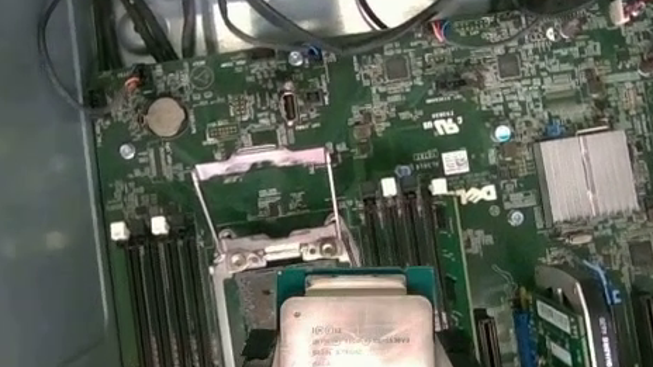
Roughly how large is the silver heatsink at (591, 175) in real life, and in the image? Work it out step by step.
Physical size ≈ 4.6 cm
Opposite edges: (541, 184), (632, 169)
Size in pixels = √((632 − 541)² + (184 − 169)²) = 92 px
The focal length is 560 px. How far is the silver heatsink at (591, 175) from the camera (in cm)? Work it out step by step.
Distance from the camera = focal length × physical size ÷ size in pixels = 560 × 4.6 ÷ 92 = 28.0 cm
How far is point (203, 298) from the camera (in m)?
0.285
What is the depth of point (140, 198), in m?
0.290
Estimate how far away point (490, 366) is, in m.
0.277
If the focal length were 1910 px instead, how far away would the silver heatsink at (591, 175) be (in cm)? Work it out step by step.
Distance from the camera = focal length × physical size ÷ size in pixels = 1910 × 4.6 ÷ 92 = 95.5 cm
